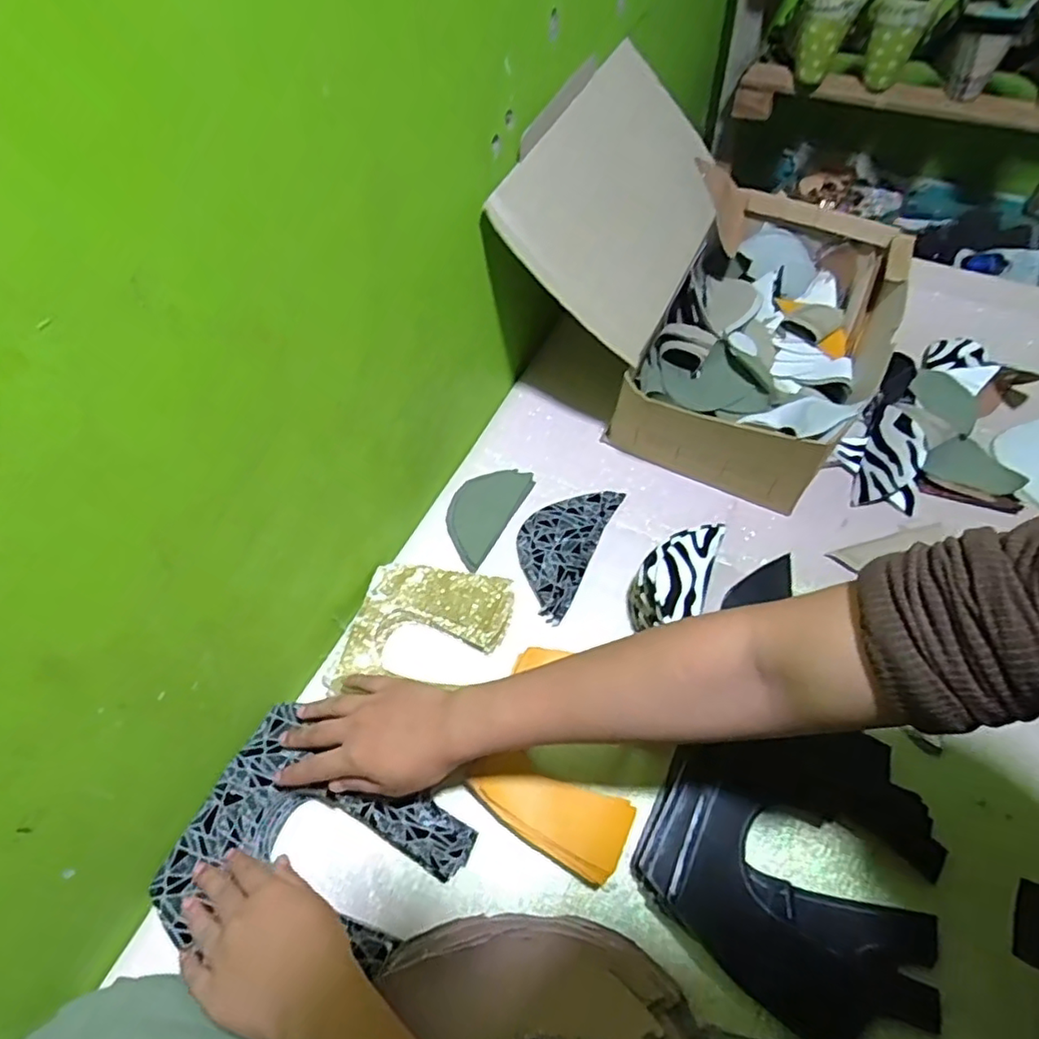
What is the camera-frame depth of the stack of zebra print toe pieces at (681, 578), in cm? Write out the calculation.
Opposite edges: (724, 525), (635, 632)
Real size parallel to the image plane ≈ 12.1 cm
Size in the image = √((724 - 635)² + (632 - 525)²) = 139 px
Focal length ≈ 620 px
Distance = focal length · real size / size in the image = 620 · 12.1 / 139 = 54.0 cm
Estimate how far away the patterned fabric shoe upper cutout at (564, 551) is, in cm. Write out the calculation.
Opposite edges: (613, 491), (547, 623)
Real size parallel to the image plane ≈ 14.2 cm
Size in the image = √((613 - 547)² + (623 - 491)²) = 148 px
Distance = focal length · real size / size in the image = 620 · 14.2 / 148 = 59.5 cm
